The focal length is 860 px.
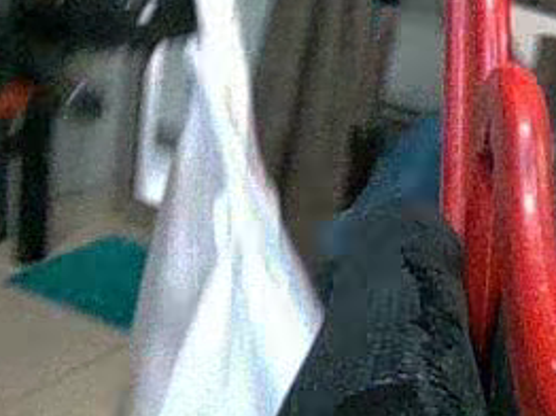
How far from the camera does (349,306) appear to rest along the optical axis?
71mm

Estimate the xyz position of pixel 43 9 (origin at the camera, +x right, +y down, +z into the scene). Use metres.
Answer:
(-0.087, -0.074, 0.329)

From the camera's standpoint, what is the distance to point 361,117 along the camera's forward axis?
79.6 cm

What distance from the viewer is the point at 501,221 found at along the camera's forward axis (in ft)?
0.222

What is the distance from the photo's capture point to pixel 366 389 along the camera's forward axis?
0.062 m

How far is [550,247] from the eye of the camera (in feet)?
0.210

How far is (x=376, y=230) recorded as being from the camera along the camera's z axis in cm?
8.1

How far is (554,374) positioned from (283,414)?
0.070ft

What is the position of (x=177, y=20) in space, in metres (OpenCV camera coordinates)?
(-0.041, -0.078, 0.359)

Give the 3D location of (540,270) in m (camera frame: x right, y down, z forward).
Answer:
(0.020, 0.005, 0.062)

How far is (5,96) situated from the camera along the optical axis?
327 mm

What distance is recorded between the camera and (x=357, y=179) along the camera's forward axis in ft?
2.618

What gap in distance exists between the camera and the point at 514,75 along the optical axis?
0.235 feet
